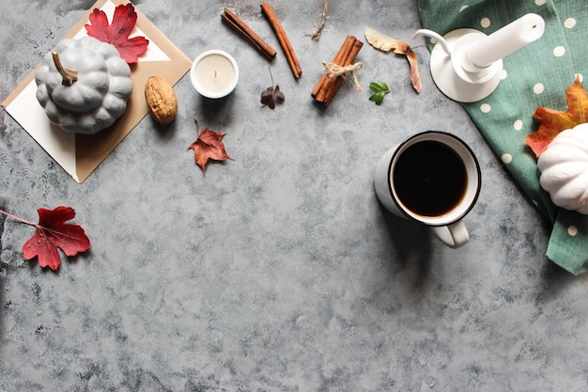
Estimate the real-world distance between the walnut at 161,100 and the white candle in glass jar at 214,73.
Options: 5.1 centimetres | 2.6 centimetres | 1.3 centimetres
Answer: 5.1 centimetres
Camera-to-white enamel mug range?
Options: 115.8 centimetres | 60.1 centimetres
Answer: 60.1 centimetres
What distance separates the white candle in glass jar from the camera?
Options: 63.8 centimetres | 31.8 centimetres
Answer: 63.8 centimetres
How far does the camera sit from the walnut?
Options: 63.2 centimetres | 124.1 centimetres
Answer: 63.2 centimetres
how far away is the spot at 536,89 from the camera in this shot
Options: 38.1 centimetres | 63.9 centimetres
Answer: 63.9 centimetres
